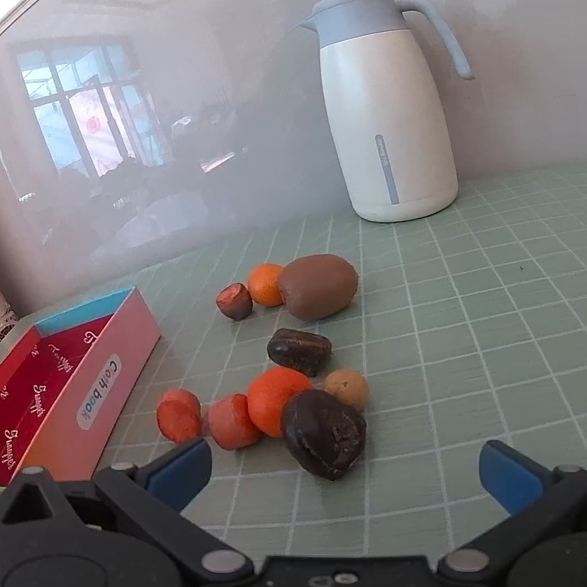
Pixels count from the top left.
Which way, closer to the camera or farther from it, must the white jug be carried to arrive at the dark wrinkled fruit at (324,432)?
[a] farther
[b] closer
b
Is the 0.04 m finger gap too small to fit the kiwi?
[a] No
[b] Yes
b
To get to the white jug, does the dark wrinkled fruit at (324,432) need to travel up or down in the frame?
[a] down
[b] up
b
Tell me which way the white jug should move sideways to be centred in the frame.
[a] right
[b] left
b
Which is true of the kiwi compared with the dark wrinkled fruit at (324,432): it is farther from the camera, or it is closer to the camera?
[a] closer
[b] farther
b
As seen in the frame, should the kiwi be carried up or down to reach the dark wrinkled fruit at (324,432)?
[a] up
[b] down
b
